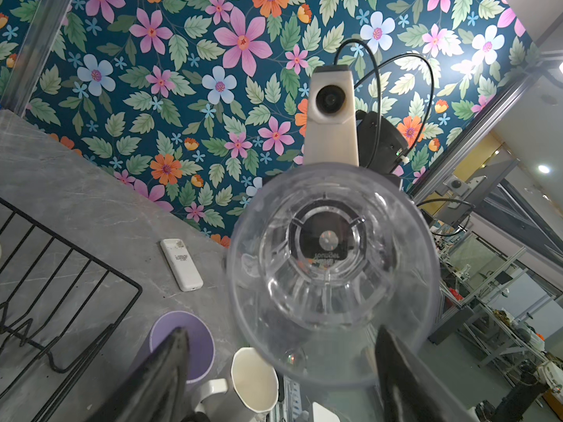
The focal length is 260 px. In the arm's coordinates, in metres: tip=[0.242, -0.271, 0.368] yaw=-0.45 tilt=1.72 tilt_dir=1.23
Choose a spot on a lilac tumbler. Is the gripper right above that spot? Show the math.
Lilac tumbler: pixel (173, 319)
Spot straight below the gripper: below the image
Offset right in the image: about -0.017 m
Offset up in the image: about 0.217 m
Image right, in the arm's axes = (cos(yaw), sin(yaw)) = (cos(-0.45), sin(-0.45)) = (0.900, -0.435)
Image up, in the arm's axes = (-sin(yaw), cos(yaw)) = (0.435, 0.900)
Move = offset right * image right + offset up * image up = -0.017 * (0.900, -0.435) + 0.217 * (0.435, 0.900) = (0.079, 0.203) m
Target = tip + move = (0.242, -0.271) + (0.079, 0.203) = (0.321, -0.068) m
Distance to move = sqrt(0.079^2 + 0.203^2) = 0.218 m
Lined up (within 0.02 m)? 0.218 >= 0.02, so no
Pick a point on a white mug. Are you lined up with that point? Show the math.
White mug: pixel (238, 397)
Spot straight below the gripper: below the image
Offset right in the image: about 0.103 m
Offset up in the image: about 0.180 m
Image right, in the arm's axes = (cos(yaw), sin(yaw)) = (cos(-0.45), sin(-0.45)) = (0.900, -0.435)
Image up, in the arm's axes = (-sin(yaw), cos(yaw)) = (0.435, 0.900)
Move = offset right * image right + offset up * image up = 0.103 * (0.900, -0.435) + 0.180 * (0.435, 0.900) = (0.171, 0.117) m
Target = tip + move = (0.242, -0.271) + (0.171, 0.117) = (0.413, -0.154) m
Distance to move = sqrt(0.171^2 + 0.117^2) = 0.207 m
Lined up (within 0.02 m)? 0.207 >= 0.02, so no
